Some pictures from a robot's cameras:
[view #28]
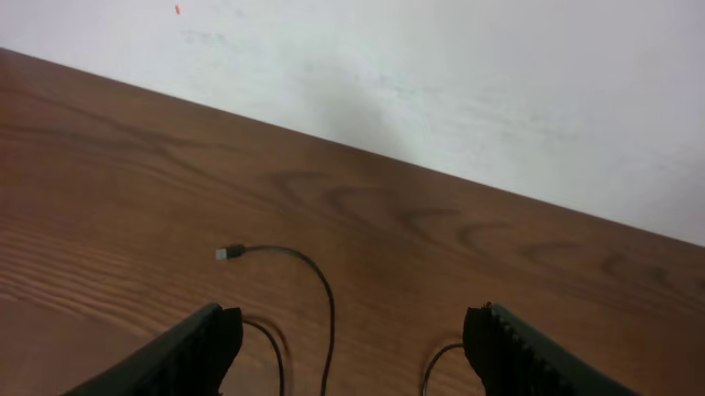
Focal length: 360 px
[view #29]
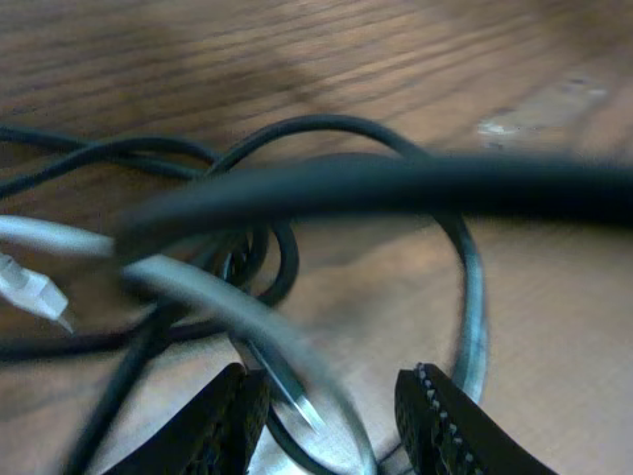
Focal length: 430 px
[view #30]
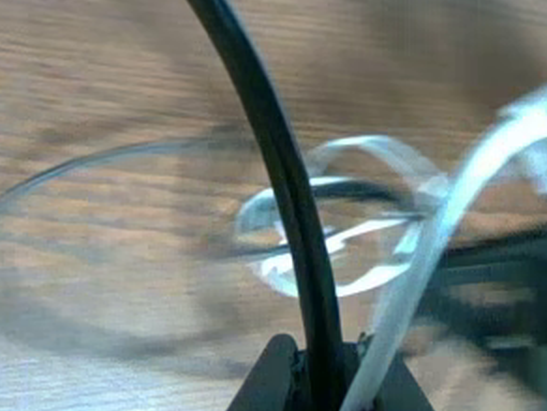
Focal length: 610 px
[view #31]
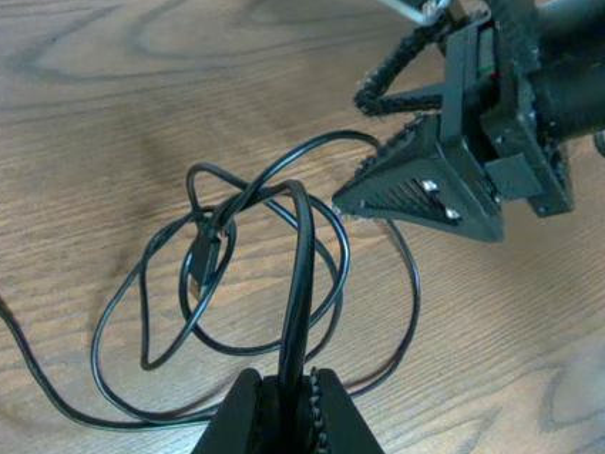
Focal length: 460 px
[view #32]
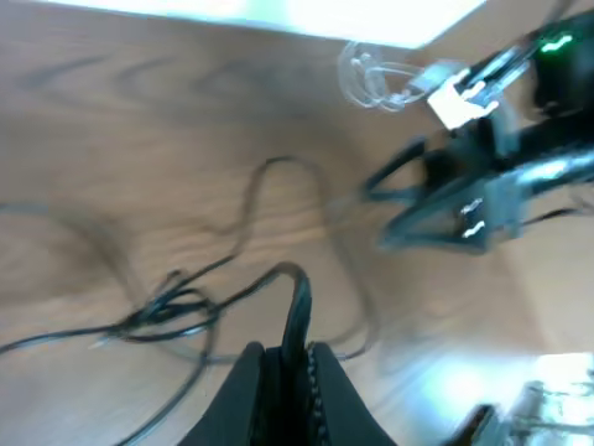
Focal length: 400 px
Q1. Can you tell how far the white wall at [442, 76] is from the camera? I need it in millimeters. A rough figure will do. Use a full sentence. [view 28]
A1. The photo places the white wall at [442, 76] at a depth of 453 millimeters.

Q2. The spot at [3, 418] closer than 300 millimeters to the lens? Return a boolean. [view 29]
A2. True

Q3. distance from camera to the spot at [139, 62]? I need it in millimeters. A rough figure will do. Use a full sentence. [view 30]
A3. Relative to the camera, the spot at [139, 62] sits at a depth of 396 millimeters.

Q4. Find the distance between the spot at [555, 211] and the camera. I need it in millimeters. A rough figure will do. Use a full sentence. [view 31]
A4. Along the camera's viewing axis, the spot at [555, 211] is 193 millimeters out.

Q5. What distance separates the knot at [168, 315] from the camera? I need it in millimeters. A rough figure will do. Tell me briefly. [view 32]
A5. The camera depth at the knot at [168, 315] is 412 millimeters.

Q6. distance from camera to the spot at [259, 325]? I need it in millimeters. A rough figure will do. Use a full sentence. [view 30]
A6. Seen from the camera, the spot at [259, 325] lies at a depth of 409 millimeters.

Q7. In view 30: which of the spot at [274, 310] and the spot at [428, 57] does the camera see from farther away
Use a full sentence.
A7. Of the spot at [274, 310] and the spot at [428, 57], the one farther from the camera is the spot at [428, 57].

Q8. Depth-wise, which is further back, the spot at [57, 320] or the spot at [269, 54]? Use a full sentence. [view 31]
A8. Of the spot at [57, 320] and the spot at [269, 54], the more distant from the viewpoint is the spot at [269, 54].

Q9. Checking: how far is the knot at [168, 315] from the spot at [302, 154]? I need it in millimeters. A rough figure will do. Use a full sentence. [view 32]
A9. As the crow flies, the knot at [168, 315] to the spot at [302, 154] is 323 millimeters.

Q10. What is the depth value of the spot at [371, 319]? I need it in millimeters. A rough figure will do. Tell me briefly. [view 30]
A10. The depth of the spot at [371, 319] is 435 millimeters.

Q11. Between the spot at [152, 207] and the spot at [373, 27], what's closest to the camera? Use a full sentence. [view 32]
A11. For the spot at [152, 207] versus the spot at [373, 27], closer to the camera is the spot at [152, 207].

